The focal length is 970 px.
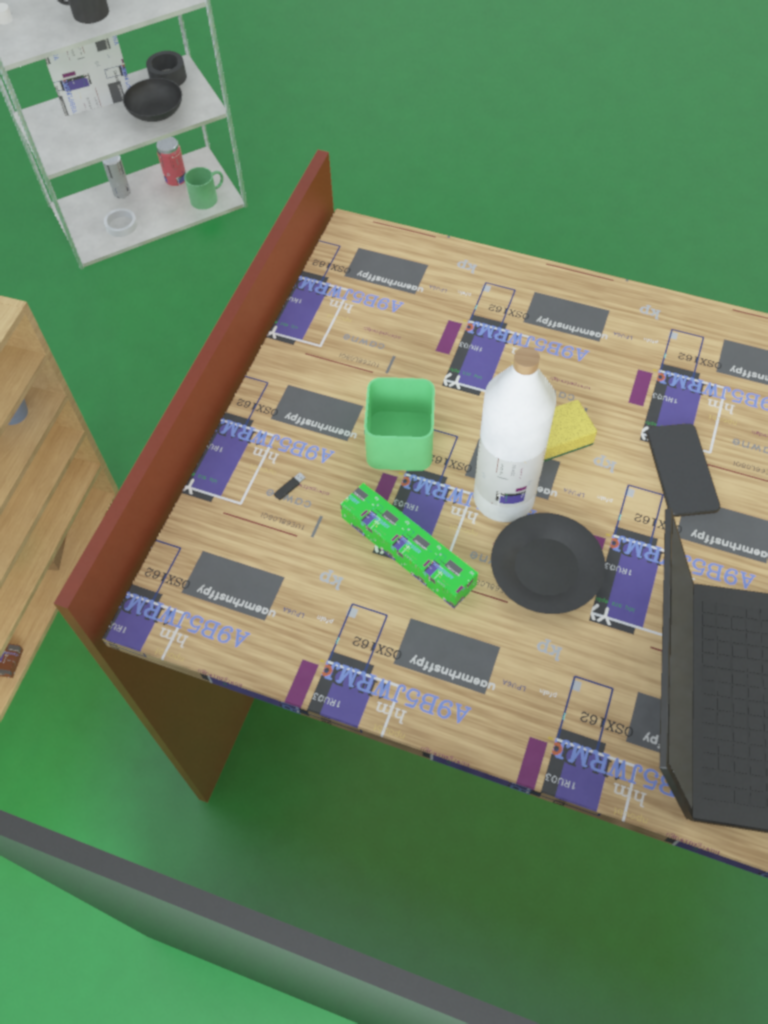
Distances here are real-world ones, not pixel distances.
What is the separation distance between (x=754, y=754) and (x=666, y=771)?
237 millimetres

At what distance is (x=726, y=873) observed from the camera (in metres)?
1.962

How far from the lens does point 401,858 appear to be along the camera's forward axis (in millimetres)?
1989

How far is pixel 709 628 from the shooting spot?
1.279 meters

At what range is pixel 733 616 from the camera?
1288 millimetres

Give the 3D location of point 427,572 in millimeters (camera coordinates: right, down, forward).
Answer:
(58, 81, 1298)

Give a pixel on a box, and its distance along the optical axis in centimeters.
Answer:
(409, 545), 131.9 centimeters

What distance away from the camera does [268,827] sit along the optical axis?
2.026 metres

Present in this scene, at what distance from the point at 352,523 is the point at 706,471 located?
51.6cm

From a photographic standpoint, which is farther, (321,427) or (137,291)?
(137,291)

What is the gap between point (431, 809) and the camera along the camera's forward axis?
2037 mm

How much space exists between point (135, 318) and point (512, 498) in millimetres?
1740

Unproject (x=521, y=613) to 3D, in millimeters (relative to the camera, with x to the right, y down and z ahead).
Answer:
(185, 136, 1309)

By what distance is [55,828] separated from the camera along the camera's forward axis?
6.673 ft

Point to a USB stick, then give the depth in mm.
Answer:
(289, 486), 1408 mm

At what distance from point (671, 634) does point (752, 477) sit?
422mm

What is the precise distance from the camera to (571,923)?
6.301 feet

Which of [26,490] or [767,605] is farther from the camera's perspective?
[26,490]

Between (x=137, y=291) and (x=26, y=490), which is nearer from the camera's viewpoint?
(x=26, y=490)
